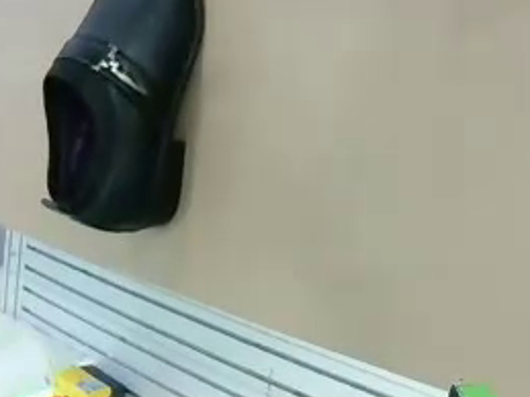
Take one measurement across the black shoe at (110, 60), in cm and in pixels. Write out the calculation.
Actual size ≈ 10.0 cm
Edge pixels: (60, 53), (190, 71)
Apparent size = √((190 - 60)² + (71 - 53)²) = 131 px
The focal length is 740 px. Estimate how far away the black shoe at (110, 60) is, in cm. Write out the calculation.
Depth = focal length · actual size / apparent size = 740 · 10.0 / 131 = 56.5 cm
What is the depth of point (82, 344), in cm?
92.5
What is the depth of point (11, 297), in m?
1.051
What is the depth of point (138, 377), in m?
0.850
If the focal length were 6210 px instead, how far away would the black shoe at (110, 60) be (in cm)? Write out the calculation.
Depth = focal length · actual size / apparent size = 6210 · 10.0 / 131 = 474.0 cm
